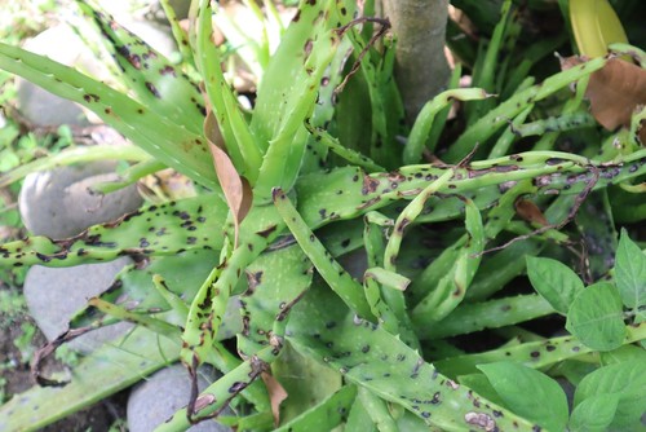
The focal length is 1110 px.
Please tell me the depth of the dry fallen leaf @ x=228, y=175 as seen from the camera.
Approximately 96.0 cm.

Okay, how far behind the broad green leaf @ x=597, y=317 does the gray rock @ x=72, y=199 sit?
48.7 cm.

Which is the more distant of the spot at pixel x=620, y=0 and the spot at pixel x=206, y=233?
It would be the spot at pixel x=620, y=0.

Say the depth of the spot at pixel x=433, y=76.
Its depth is about 123.6 cm.

